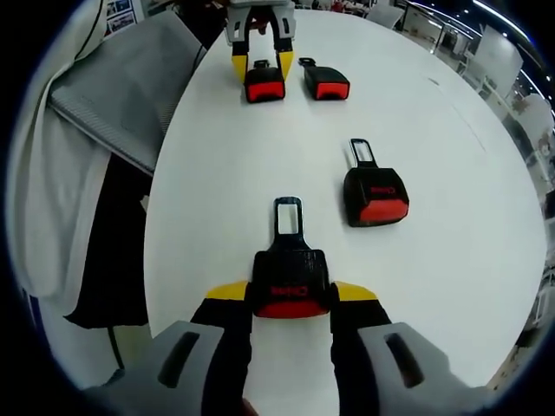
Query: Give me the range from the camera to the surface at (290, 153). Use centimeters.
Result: 18.2 cm.
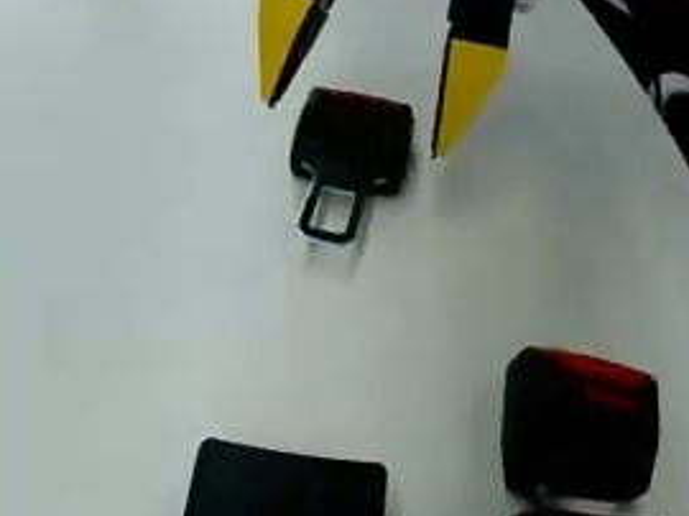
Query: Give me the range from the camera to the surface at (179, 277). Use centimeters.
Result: 19.3 cm.
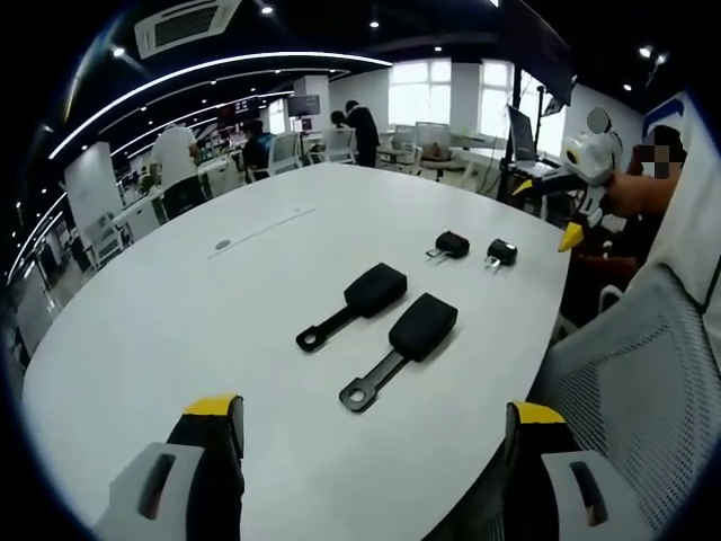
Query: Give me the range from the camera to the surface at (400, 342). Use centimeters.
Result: 24.2 cm.
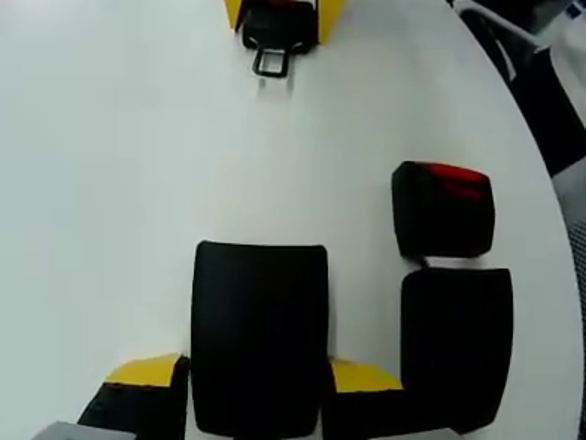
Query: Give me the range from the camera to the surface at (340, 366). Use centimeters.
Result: 9.7 cm.
